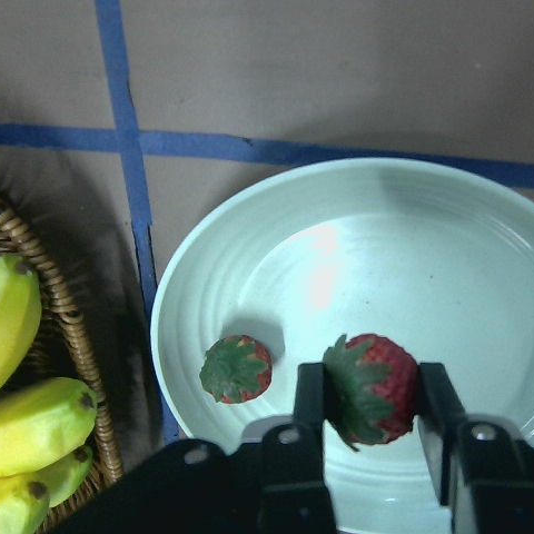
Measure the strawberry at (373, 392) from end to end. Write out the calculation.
Real size ≈ 3.0 cm
Edge pixels: (367, 334), (379, 444)
Size in pixels = √((379 − 367)² + (444 − 334)²) = 111 px
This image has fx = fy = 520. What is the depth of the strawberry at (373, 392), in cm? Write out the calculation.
Distance = focal length × real size / size in pixels = 520 × 3.0 / 111 = 14.1 cm
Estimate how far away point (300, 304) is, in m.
0.22
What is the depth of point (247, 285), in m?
0.22
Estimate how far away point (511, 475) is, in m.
0.09
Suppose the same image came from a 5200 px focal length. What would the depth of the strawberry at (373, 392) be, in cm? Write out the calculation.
Distance = focal length × real size / size in pixels = 5200 × 3.0 / 111 = 140.5 cm
